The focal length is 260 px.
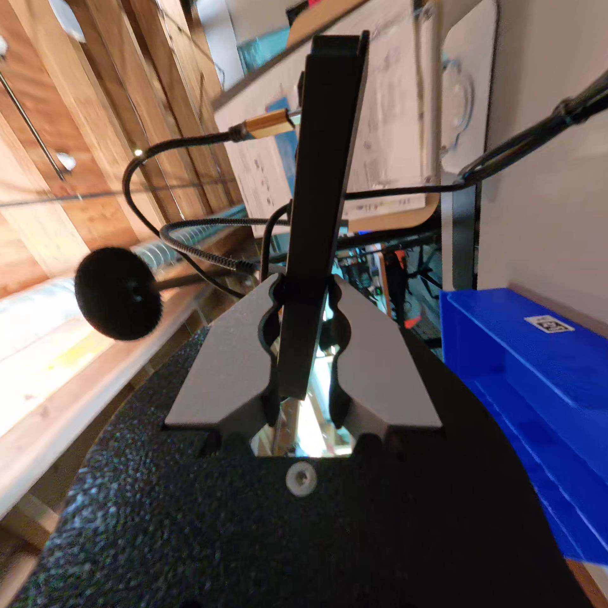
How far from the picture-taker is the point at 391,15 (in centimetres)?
34.2

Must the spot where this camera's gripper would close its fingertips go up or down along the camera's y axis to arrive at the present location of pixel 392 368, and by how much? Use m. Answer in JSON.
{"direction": "down", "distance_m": 0.034}

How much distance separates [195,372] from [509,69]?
20.59 inches

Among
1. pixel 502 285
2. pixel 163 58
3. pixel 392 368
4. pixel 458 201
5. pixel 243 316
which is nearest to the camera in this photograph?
pixel 392 368

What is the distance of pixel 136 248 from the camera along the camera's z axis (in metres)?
2.250

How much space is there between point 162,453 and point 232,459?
0.055ft

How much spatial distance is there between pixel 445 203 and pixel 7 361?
7.214ft

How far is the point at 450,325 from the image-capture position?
0.479 metres

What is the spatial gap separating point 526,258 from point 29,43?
4.300 meters

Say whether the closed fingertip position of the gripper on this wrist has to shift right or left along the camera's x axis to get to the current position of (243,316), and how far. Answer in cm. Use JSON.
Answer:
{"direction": "left", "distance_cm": 2.4}

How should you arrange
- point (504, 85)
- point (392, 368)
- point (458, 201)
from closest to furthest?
point (392, 368)
point (504, 85)
point (458, 201)

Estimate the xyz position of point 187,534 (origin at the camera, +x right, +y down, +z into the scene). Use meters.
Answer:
(-0.020, 0.039, 0.043)

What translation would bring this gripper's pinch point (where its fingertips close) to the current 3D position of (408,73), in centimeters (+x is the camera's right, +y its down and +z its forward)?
(14.7, -31.2, 20.8)

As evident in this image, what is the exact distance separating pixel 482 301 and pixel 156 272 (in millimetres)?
3154

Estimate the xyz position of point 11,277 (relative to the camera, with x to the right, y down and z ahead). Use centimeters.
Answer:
(-223.9, -20.0, 195.5)

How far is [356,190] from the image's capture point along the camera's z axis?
48.4 cm

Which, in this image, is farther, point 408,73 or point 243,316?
point 408,73

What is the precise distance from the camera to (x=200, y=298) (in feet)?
10.054

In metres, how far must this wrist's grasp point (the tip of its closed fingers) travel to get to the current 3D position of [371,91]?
0.412

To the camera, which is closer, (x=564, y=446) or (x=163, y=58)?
(x=564, y=446)

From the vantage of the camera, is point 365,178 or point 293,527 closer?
point 293,527

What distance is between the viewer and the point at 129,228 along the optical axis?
10.400 feet

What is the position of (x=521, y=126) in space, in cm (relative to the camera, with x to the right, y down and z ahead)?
(28.8, -23.4, 33.8)

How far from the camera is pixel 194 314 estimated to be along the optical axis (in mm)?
3798

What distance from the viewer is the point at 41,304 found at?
1.414 meters

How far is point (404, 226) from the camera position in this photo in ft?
1.565

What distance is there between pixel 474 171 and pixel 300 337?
0.498 feet
